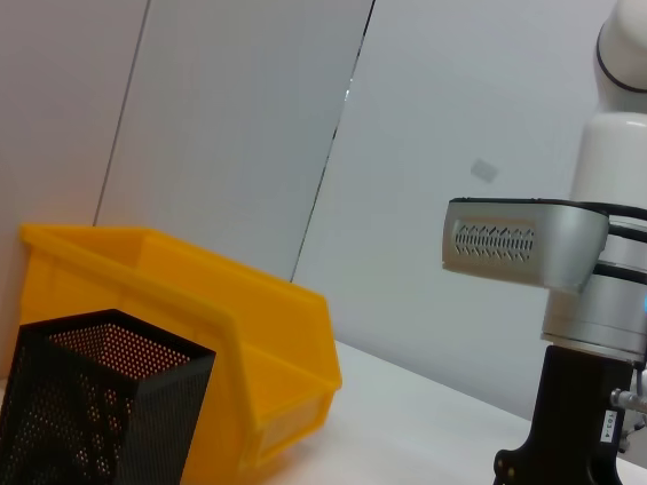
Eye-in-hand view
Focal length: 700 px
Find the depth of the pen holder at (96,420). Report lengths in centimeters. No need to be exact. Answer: 32 centimeters
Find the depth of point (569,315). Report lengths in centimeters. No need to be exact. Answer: 40 centimeters
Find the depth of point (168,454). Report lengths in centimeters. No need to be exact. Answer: 37 centimeters
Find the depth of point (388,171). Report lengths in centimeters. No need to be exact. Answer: 90 centimeters
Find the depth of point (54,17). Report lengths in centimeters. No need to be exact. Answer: 47 centimeters
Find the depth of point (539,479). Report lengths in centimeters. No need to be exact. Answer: 41 centimeters
